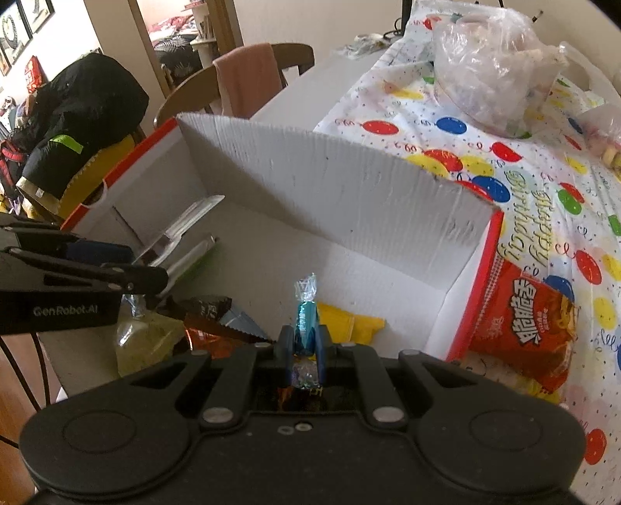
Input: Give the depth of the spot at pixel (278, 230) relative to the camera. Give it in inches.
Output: The camera is 10.9 inches from the spot at pixel (278, 230).
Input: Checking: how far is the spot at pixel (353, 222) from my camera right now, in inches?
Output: Its depth is about 8.8 inches.
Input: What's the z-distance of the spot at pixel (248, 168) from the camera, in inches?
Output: Somewhere near 9.5 inches.
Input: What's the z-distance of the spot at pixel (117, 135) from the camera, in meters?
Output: The camera is 1.279 meters from the spot at pixel (117, 135).
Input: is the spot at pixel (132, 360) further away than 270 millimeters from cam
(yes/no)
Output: No
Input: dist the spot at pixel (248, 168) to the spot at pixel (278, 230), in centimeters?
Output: It's about 6.7 centimeters.
